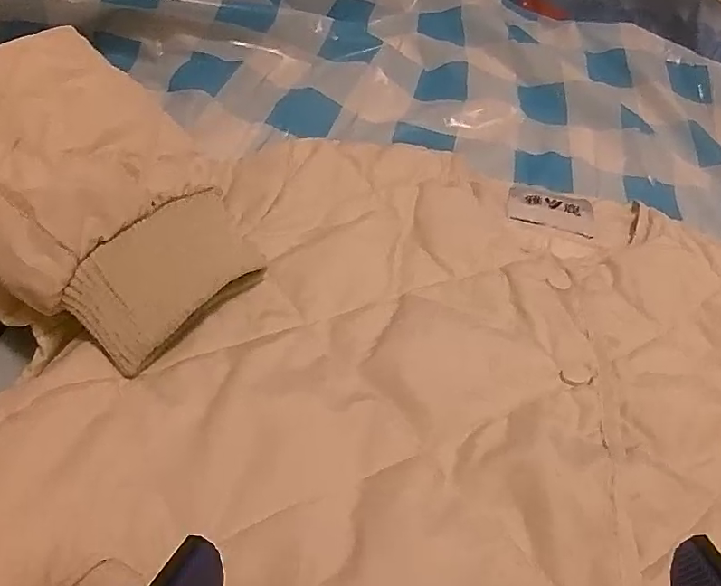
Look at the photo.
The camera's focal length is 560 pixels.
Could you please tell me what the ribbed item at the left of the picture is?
A sleeve cuff

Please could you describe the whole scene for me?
A cream quilted jacket is laid out with one sleeve folded across it, and its collar label and front fastenings are showing. Behind it is a shiny checked plastic sheet in blue and white. The dark tips of a gripper show at the bottom edge.

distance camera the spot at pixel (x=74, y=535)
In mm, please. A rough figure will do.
About 171 mm.

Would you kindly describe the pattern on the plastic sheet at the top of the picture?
It has a blue and white checked pattern.

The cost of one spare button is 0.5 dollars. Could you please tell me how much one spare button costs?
0.5 dollars

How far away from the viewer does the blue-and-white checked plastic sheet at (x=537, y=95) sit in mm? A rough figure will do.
About 539 mm.

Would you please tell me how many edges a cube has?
12 edges

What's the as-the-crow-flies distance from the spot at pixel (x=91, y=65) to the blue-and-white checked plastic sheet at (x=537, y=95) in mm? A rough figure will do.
About 424 mm.

